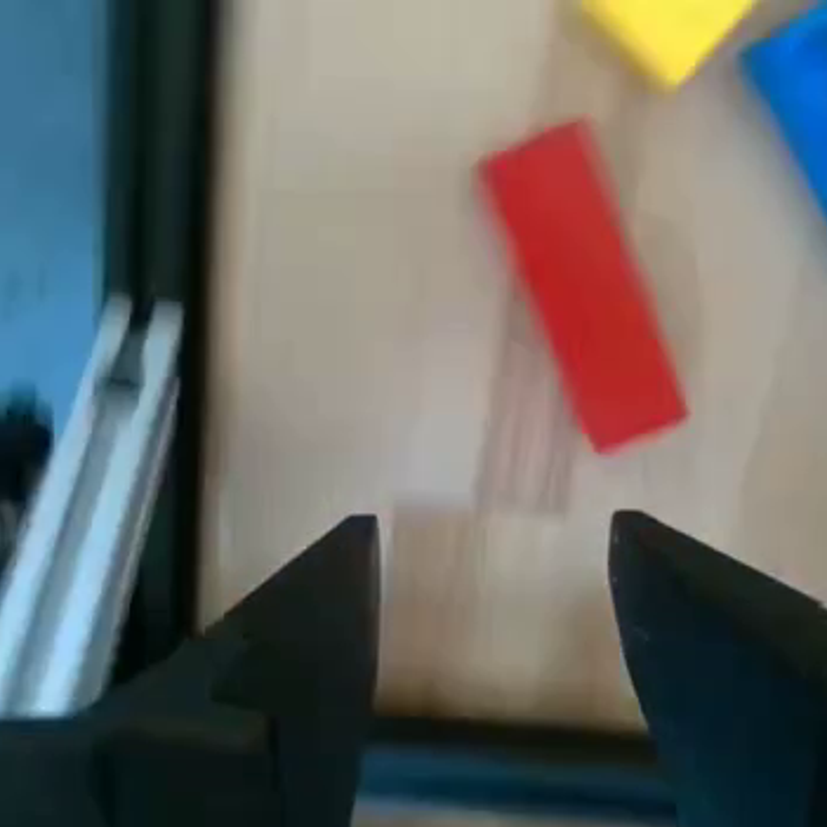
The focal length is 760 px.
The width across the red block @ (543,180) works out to 2.5 centimeters.
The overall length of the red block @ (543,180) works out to 7.4 centimeters.
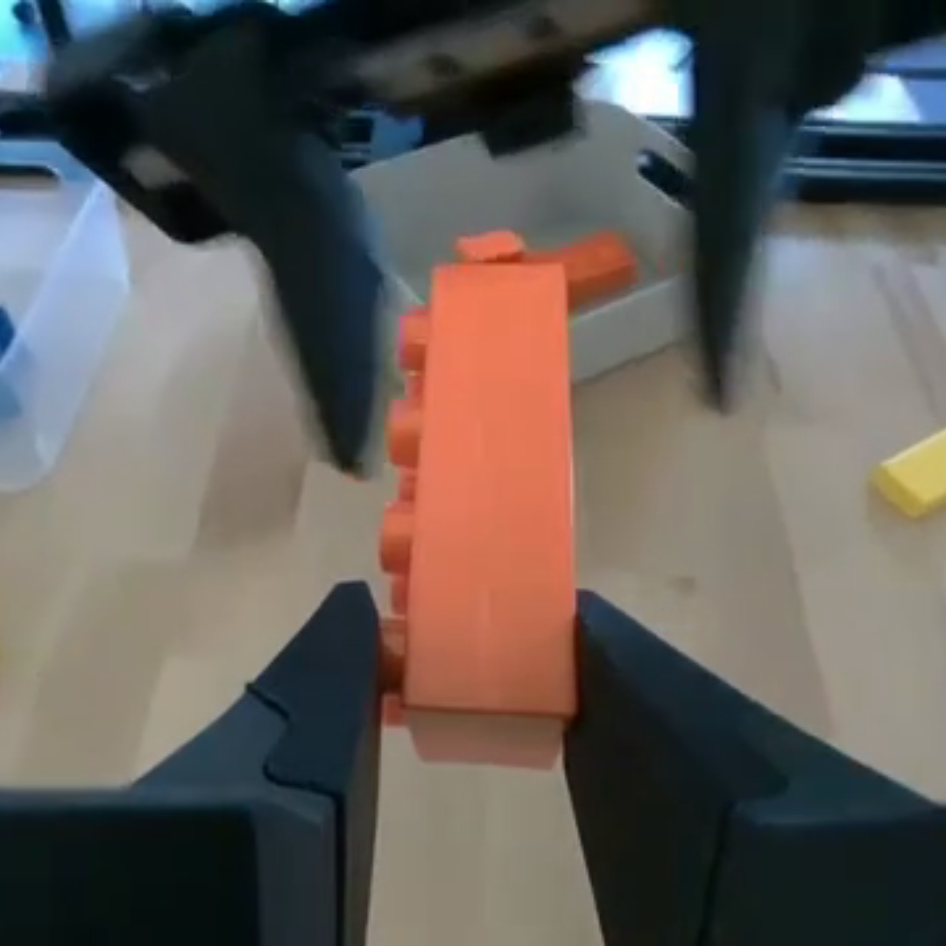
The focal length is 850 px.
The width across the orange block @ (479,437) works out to 2.3 centimeters.
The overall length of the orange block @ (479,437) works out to 7.2 centimeters.
